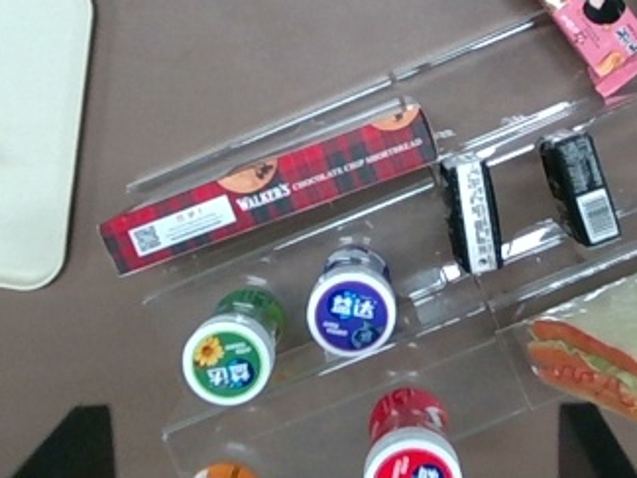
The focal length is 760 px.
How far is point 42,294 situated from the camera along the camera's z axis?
67.1cm

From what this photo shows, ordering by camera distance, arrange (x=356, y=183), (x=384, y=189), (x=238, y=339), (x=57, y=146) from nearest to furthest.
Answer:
(x=238, y=339) < (x=356, y=183) < (x=384, y=189) < (x=57, y=146)

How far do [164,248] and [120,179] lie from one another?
134 mm

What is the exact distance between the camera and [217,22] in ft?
2.023

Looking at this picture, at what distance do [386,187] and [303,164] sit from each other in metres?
0.106

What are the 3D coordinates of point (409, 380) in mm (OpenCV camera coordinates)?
(76, 116, 639)

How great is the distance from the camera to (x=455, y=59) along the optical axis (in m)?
0.605

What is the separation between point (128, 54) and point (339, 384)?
322 mm

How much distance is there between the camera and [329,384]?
0.636m

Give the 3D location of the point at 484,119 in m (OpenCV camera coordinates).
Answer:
(0.137, -0.099, 0.612)

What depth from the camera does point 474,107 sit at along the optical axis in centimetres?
61.1

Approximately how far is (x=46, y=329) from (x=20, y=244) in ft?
0.247

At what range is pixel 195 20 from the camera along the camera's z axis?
0.618 meters

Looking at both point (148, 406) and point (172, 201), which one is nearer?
point (172, 201)

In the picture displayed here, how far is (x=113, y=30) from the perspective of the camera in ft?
2.051

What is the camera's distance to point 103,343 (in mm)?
675

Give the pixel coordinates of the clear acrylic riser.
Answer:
[579,248]

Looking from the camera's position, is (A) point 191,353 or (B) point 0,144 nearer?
(A) point 191,353
